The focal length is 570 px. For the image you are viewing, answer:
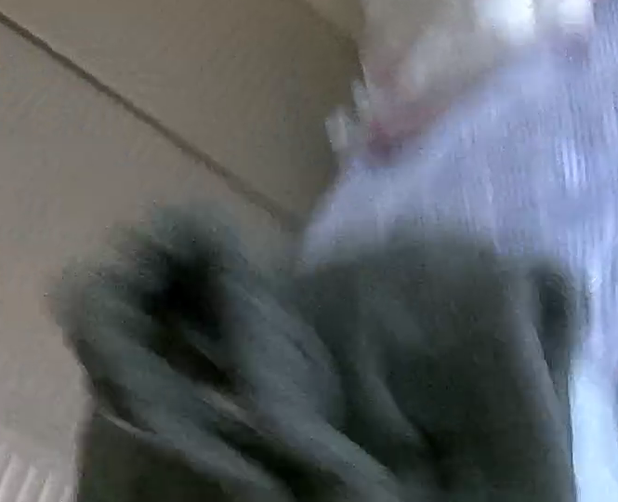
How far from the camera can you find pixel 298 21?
6.598ft

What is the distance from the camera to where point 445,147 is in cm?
57.8

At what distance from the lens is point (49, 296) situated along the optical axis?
1.17 m

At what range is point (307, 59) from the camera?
1938mm

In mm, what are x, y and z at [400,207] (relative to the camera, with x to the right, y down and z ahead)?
(91, -45, 580)

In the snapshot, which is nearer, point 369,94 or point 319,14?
point 369,94

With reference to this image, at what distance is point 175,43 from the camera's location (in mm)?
1645

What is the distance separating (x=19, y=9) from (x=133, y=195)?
69.7cm

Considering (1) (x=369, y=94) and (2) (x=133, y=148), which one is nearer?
(1) (x=369, y=94)

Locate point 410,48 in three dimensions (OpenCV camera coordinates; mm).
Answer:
(135, -300, 792)

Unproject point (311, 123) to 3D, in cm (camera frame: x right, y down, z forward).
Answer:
(0.1, -41.5, 182.3)

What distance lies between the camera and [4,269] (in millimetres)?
1134

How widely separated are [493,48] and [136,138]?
1.09 m

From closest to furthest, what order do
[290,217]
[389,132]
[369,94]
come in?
1. [389,132]
2. [369,94]
3. [290,217]

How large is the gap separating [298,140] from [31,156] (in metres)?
0.81

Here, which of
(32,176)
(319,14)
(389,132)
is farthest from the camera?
(319,14)

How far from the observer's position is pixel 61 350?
3.731 ft

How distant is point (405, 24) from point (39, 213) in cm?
89.5

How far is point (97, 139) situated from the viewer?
1.39m

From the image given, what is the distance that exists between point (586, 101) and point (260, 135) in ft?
4.40

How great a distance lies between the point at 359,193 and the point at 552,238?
435 millimetres

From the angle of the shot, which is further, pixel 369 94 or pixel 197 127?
pixel 197 127

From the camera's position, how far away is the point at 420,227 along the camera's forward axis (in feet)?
1.68
